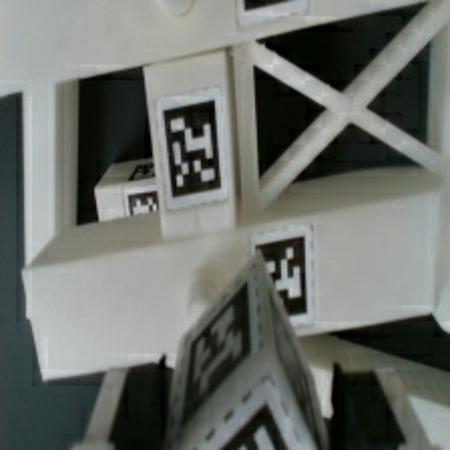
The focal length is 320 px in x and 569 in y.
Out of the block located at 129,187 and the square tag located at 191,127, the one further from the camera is the block.
